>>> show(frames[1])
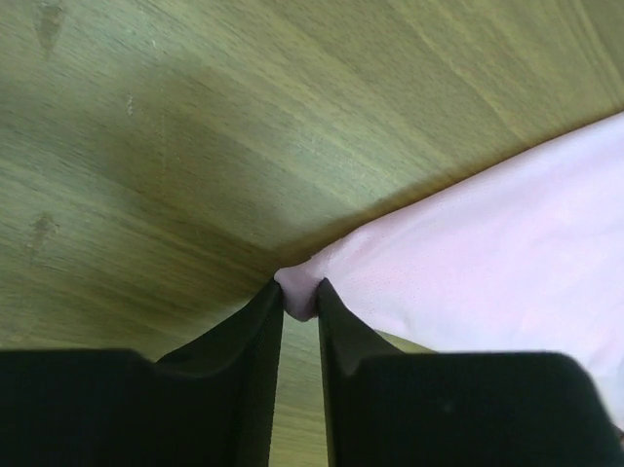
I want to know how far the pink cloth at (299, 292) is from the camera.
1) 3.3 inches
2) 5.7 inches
2
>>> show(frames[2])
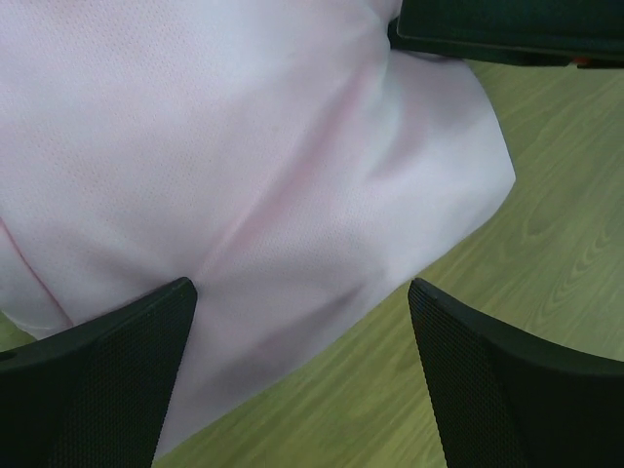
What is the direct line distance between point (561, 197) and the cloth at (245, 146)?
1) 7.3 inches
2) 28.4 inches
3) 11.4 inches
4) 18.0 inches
3
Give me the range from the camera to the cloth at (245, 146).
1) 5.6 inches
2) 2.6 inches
1
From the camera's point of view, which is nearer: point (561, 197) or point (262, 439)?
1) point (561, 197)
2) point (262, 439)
2
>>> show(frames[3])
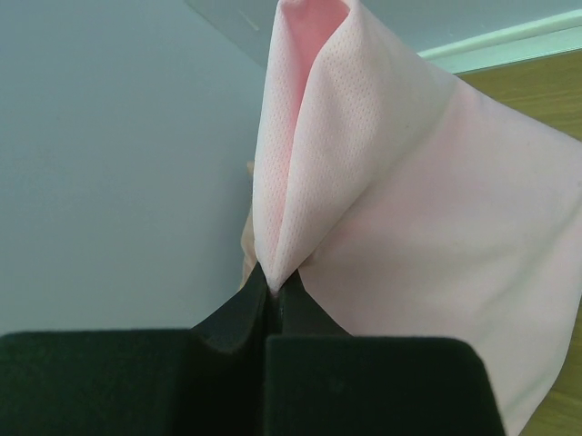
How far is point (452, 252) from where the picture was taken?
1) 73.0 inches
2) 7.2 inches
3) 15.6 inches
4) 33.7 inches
2
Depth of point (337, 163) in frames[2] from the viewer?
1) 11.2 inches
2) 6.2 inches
2
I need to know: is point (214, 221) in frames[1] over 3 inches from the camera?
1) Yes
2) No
1
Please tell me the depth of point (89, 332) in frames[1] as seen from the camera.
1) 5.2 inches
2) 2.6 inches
1
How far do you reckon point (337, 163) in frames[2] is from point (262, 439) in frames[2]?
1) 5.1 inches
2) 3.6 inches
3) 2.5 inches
1
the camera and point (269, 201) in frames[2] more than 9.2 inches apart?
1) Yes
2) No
2
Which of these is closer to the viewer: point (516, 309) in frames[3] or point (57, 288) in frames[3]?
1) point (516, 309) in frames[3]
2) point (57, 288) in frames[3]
1
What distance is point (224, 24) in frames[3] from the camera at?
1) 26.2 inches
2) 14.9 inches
2
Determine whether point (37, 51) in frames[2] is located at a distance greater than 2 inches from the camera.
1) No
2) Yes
2
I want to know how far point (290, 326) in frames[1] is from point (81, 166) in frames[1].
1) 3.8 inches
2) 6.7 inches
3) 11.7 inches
1
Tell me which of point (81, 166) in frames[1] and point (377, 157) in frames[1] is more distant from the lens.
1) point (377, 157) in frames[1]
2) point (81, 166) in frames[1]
1
